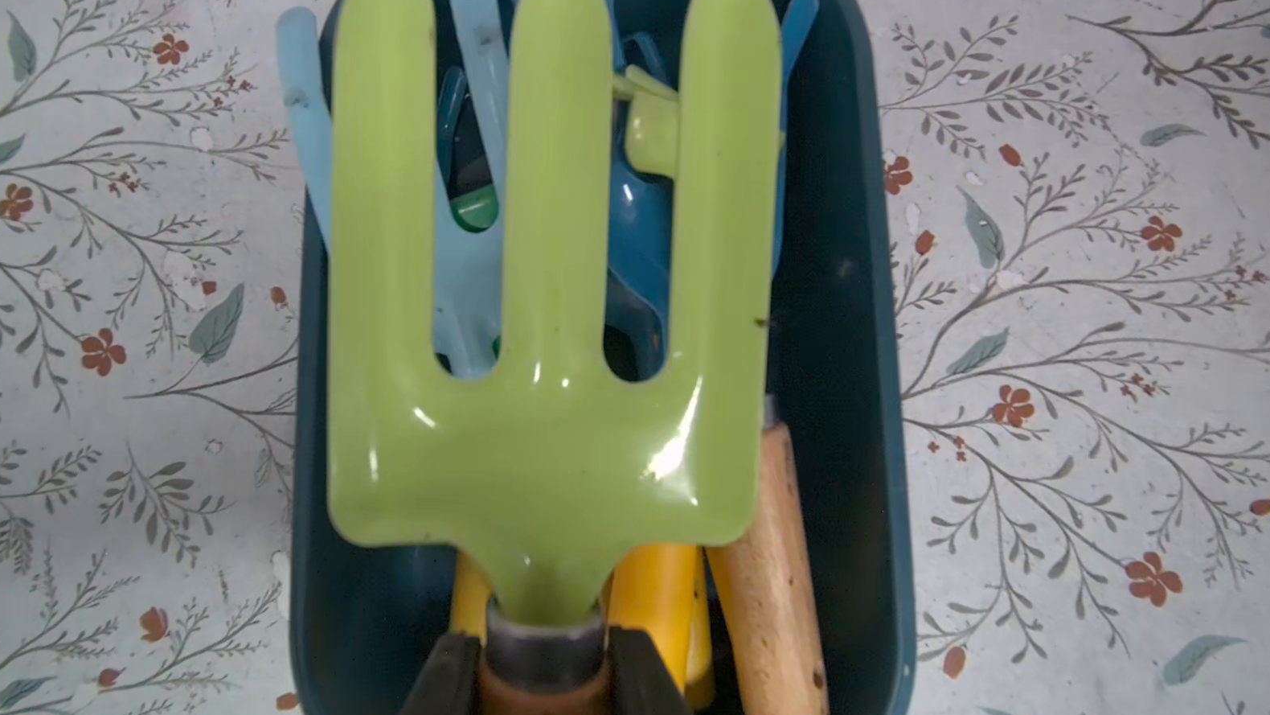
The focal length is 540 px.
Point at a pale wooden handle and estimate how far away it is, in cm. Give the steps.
Pixel: (763, 565)
Opposite edges: (718, 593), (810, 580)
Size in pixels = sqrt((810 - 718)^2 + (593 - 580)^2) = 93 px
Physical size: about 2.5 cm
Distance from the camera = focal length * physical size / size in pixels = 540 * 2.5 / 93 = 14.5 cm
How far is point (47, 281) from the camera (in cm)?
22.2
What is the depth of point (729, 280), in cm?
8.3
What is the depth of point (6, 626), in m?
0.21
